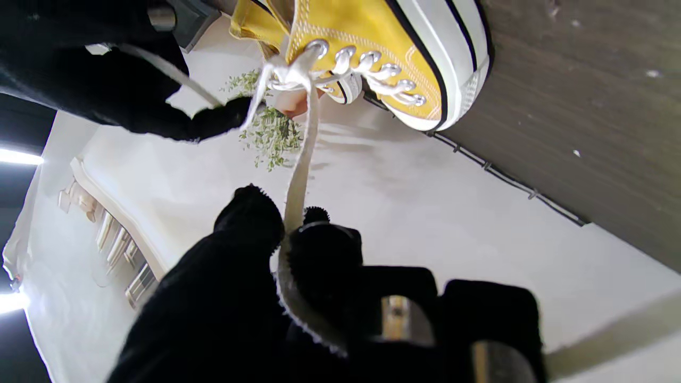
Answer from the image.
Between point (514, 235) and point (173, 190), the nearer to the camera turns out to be point (514, 235).
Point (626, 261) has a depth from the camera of thirteen inches.
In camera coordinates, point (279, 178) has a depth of twenty-one inches.
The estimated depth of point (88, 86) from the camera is seven inches.
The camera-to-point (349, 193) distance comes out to nineteen inches.
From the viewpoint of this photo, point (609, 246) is fourteen inches away.
